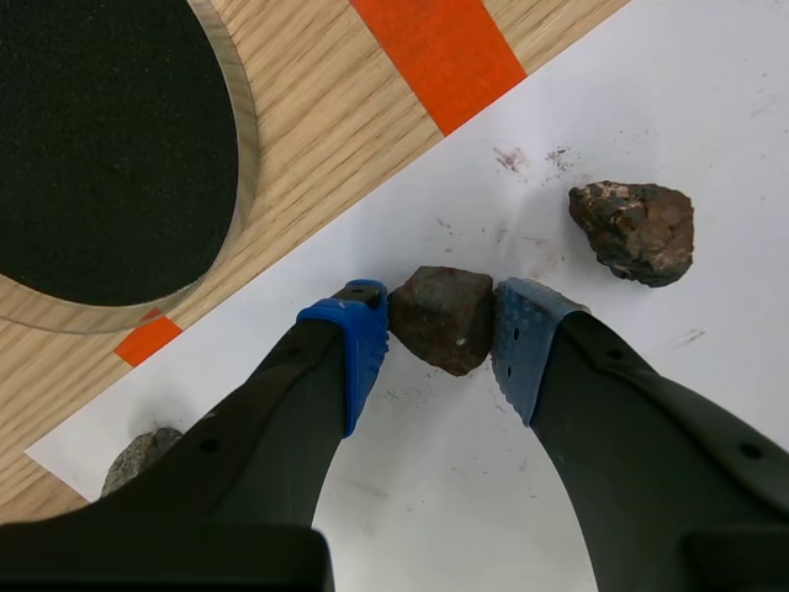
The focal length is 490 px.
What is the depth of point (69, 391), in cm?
13.6
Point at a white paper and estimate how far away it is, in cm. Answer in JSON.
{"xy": [690, 100], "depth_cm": 9.6}
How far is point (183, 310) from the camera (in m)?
0.12
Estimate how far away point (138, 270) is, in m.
0.12
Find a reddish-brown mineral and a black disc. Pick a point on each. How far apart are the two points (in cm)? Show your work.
Reddish-brown mineral: at (631, 230), depth ≈ 8.8 cm
Black disc: at (112, 137), depth ≈ 10.3 cm
Offset across the image ≈ 10.6 cm
Depth offset = 10.3 − 8.8 = 1.5 cm
Total distance = √(offset across the image² + depth offset²) = √(10.6² + 1.5²) = 10.7 cm
